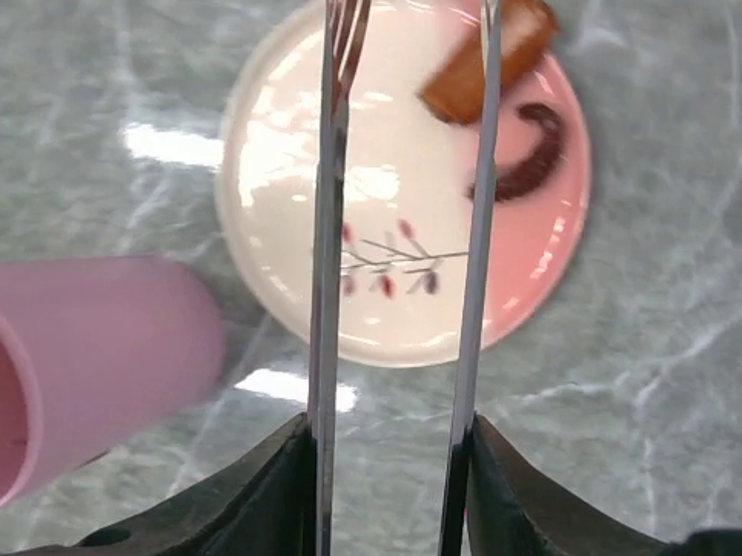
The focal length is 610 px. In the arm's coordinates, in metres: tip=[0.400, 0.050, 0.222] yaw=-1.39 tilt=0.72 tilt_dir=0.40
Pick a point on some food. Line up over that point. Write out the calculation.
Food: pixel (452, 94)
Where the gripper would land: (474, 318)
Offset right in the picture ≈ -0.011 m
Offset up in the picture ≈ 0.119 m
Picture right, in the arm's axes = (cos(yaw), sin(yaw)) = (cos(-1.39), sin(-1.39)) = (0.180, -0.984)
Picture up, in the arm's axes = (-sin(yaw), cos(yaw)) = (0.984, 0.180)
Move = offset right * picture right + offset up * picture up = -0.011 * (0.180, -0.984) + 0.119 * (0.984, 0.180) = (0.115, 0.032) m
Goal = tip + move = (0.400, 0.050) + (0.115, 0.032) = (0.515, 0.082) m
Length of the move = sqrt(0.115^2 + 0.032^2) = 0.119 m
Lined up to begin with (within 0.02 m)? 0.119 >= 0.02, so no
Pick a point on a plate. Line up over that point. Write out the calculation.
Plate: pixel (410, 162)
Where the gripper would land: (474, 318)
Offset right in the picture ≈ -0.037 m
Offset up in the picture ≈ 0.088 m
Picture right, in the arm's axes = (cos(yaw), sin(yaw)) = (cos(-1.39), sin(-1.39)) = (0.180, -0.984)
Picture up, in the arm's axes = (-sin(yaw), cos(yaw)) = (0.984, 0.180)
Move = offset right * picture right + offset up * picture up = -0.037 * (0.180, -0.984) + 0.088 * (0.984, 0.180) = (0.080, 0.052) m
Goal = tip + move = (0.400, 0.050) + (0.080, 0.052) = (0.480, 0.102) m
Length of the move = sqrt(0.080^2 + 0.052^2) = 0.095 m
Lined up to begin with (within 0.02 m)? 0.095 >= 0.02, so no
